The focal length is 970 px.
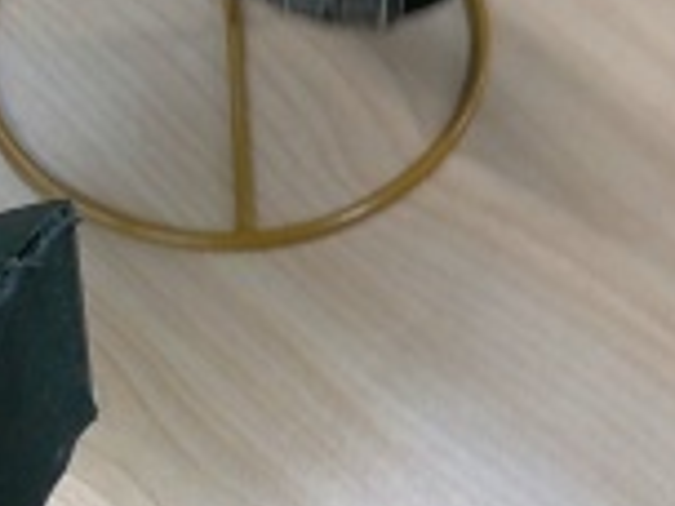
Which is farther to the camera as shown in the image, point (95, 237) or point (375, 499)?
point (95, 237)

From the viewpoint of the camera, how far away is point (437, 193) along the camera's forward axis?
0.899 ft

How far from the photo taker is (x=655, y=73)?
0.30 metres

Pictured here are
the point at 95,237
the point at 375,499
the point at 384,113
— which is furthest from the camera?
the point at 384,113

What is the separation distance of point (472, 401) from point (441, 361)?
13mm

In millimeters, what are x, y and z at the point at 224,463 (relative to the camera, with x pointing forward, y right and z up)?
(239, -27, -50)

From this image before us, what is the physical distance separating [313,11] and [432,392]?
0.13 meters

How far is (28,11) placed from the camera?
297 mm

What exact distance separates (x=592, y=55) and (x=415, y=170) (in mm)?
75

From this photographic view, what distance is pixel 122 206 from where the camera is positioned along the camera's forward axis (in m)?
0.27

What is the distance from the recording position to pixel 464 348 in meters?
0.25

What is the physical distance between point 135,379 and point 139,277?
28 mm

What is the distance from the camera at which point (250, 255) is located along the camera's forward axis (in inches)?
10.37

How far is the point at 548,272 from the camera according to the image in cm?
26.4

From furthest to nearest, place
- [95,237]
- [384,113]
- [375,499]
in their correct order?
[384,113] → [95,237] → [375,499]

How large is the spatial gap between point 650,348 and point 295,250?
9.9 cm

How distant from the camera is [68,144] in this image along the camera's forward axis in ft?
0.91

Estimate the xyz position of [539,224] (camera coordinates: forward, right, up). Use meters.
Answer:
(0.271, 0.057, 0.008)

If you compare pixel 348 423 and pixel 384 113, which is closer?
pixel 348 423

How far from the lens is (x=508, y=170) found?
0.28 meters

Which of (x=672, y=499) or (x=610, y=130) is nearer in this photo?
(x=672, y=499)

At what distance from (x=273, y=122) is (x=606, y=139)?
0.10 metres

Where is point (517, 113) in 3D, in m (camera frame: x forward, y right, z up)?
(0.288, 0.055, 0.042)
